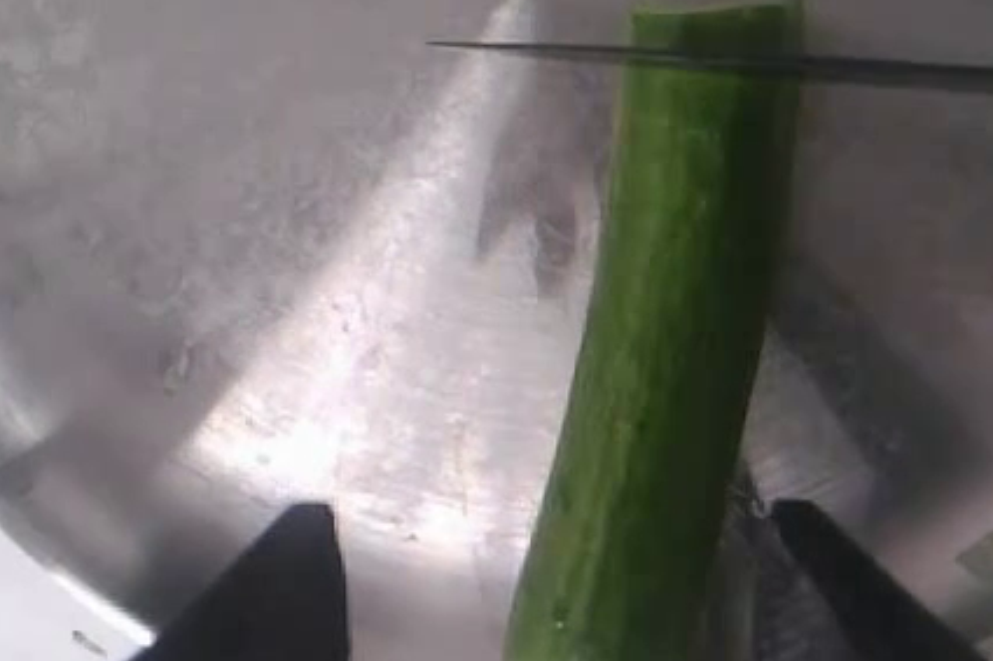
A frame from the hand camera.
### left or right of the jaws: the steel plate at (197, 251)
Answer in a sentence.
Compared with the jaws, the steel plate at (197, 251) is off to the left.

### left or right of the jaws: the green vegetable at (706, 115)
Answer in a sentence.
Compared with the jaws, the green vegetable at (706, 115) is off to the right.

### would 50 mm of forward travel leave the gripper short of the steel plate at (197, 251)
Yes

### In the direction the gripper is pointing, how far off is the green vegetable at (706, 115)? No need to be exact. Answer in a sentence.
The forward offset of the green vegetable at (706, 115) from the gripper's fingertips along the gripper's pointing direction is 5 cm.

